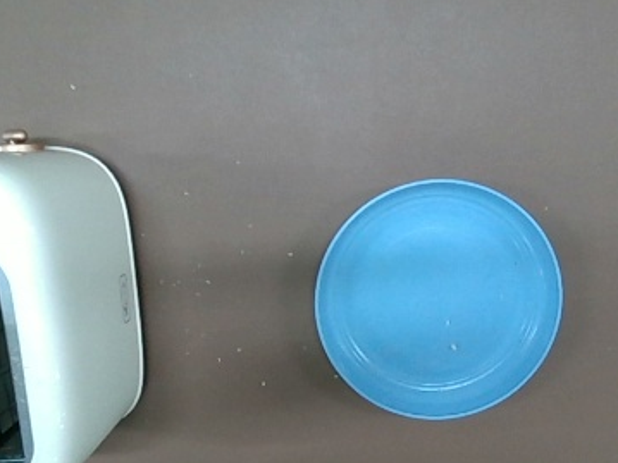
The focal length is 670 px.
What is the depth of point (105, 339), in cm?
47.6
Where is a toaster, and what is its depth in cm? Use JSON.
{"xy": [14, 231], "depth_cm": 38.8}
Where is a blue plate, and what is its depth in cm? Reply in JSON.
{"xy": [438, 300], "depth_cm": 55.1}
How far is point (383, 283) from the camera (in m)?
0.548
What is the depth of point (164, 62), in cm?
51.9
